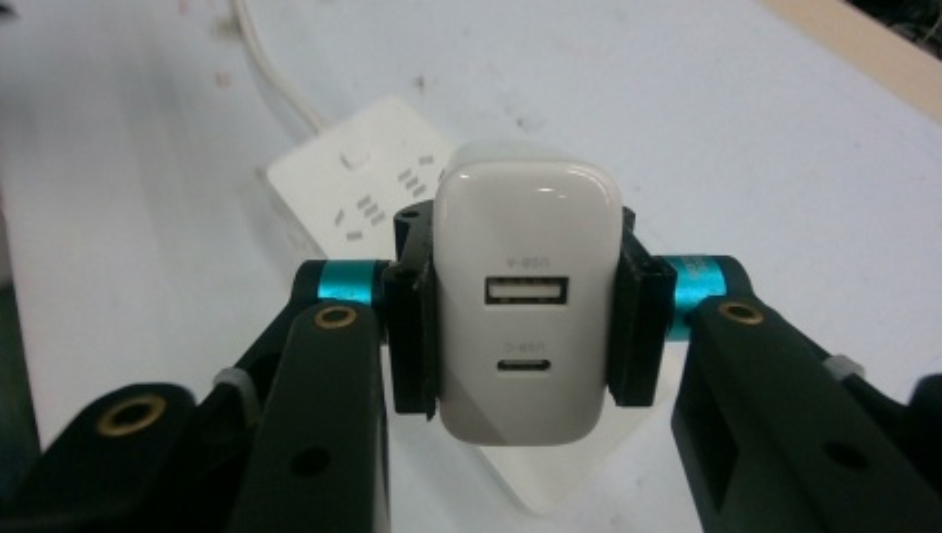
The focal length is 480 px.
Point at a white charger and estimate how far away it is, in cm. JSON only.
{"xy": [527, 205], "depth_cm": 8.7}
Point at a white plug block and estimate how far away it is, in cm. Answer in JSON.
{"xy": [365, 172], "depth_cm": 25.1}
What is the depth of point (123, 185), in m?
0.293
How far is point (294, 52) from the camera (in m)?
0.343
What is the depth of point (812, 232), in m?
0.257
